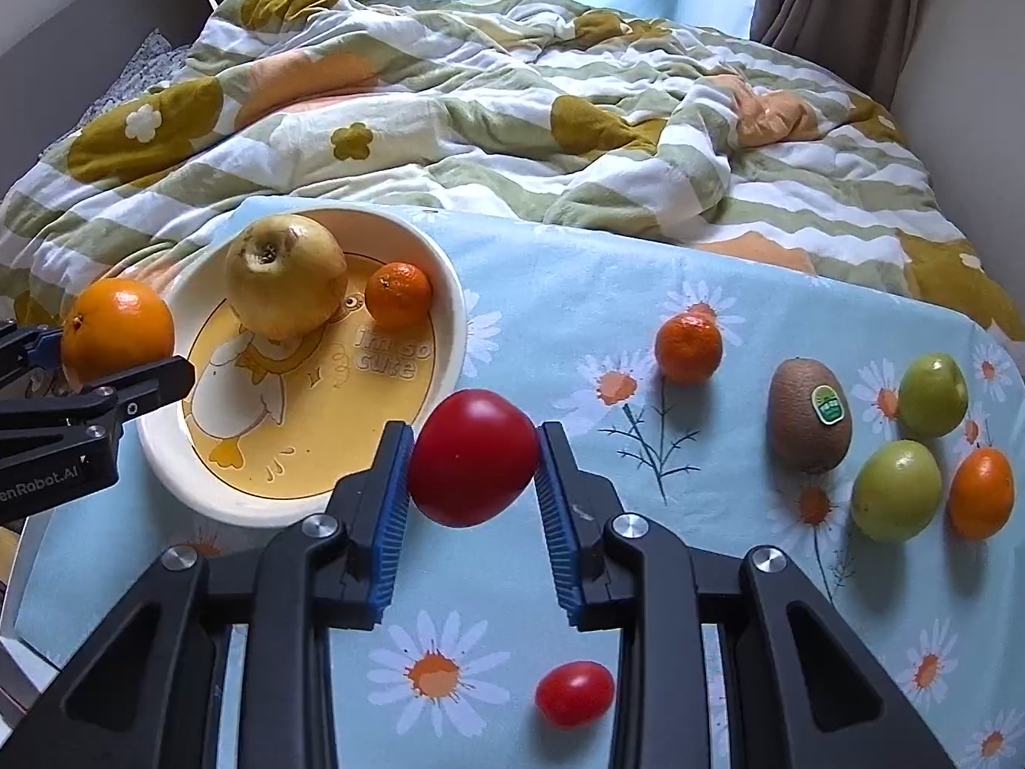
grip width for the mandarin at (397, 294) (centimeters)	3.7
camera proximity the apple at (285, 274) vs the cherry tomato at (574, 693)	cherry tomato
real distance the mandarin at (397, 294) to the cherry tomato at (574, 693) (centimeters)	20.7
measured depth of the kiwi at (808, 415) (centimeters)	18.3
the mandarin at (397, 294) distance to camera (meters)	0.244
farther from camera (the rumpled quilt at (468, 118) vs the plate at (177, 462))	rumpled quilt
